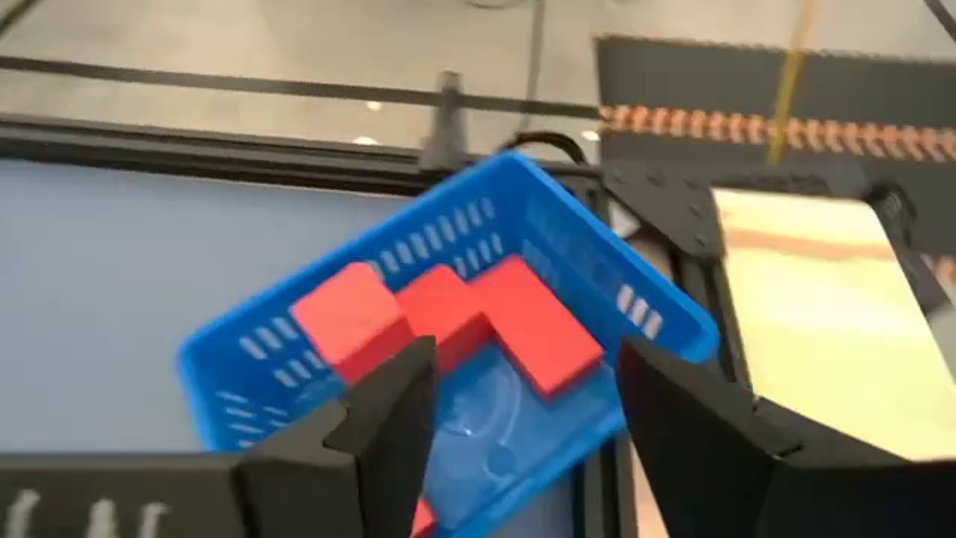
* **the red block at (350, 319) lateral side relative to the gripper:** left
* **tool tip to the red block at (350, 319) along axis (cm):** 5
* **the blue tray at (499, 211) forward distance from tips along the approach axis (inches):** 4
